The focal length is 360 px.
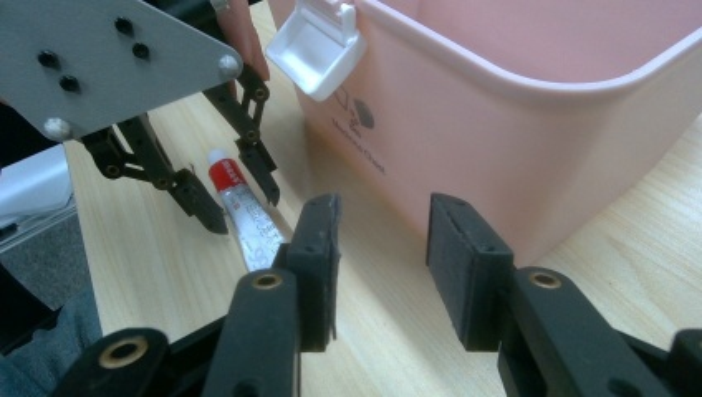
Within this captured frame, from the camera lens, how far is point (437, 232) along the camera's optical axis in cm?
9.4

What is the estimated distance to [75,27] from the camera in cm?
9.9

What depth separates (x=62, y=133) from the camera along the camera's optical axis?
4.30 inches

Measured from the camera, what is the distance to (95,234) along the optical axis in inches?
9.72

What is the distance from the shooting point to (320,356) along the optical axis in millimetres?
180

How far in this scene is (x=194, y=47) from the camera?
0.364ft

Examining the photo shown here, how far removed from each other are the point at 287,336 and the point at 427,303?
0.485 ft

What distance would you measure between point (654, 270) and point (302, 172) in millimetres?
213

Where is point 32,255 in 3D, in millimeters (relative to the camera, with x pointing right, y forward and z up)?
(-967, 1087, -174)

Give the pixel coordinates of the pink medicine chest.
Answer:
[497,149]

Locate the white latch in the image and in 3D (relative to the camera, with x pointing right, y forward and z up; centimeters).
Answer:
(320, 45), at (-1.3, 15.0, 6.4)

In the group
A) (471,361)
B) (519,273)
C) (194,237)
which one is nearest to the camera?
(519,273)

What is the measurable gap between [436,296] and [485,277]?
125 mm

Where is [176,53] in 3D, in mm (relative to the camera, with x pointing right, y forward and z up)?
(-54, 110, 45)

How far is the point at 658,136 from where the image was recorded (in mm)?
155

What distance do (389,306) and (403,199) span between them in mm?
59

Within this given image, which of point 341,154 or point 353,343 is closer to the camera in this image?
point 353,343

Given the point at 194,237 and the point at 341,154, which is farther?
the point at 341,154

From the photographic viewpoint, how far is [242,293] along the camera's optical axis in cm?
6.5
